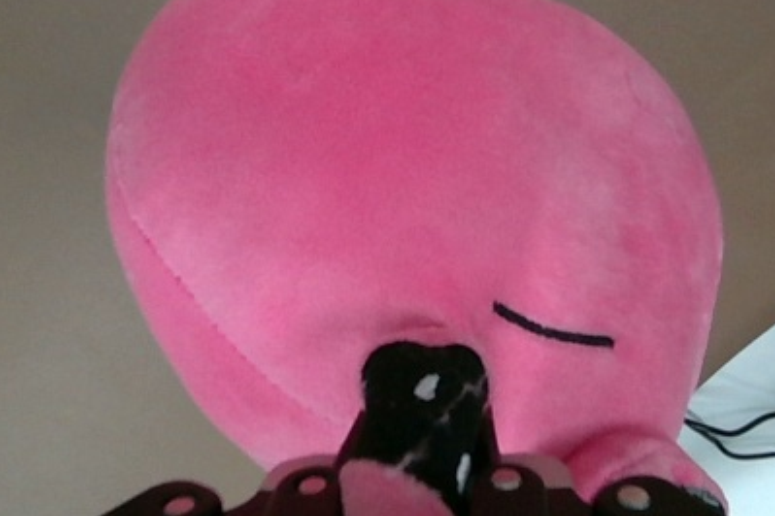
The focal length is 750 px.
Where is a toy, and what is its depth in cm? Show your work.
Pixel: (377, 146)
Endpoints: (108, 186), (721, 243)
Apparent size = √((721 − 108)² + (243 − 186)²) = 616 px
Actual size ≈ 15.1 cm
Depth = focal length × actual size ÷ apparent size = 750 × 15.1 ÷ 616 = 18.4 cm
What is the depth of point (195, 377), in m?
0.163
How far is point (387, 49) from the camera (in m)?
0.181
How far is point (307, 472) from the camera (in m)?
0.120
